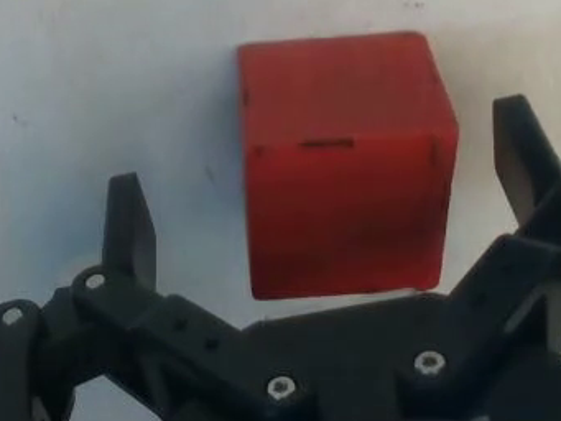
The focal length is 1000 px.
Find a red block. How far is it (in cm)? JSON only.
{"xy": [341, 158], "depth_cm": 22.7}
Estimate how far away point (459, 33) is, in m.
0.265
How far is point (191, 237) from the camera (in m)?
0.311
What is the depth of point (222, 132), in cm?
28.6
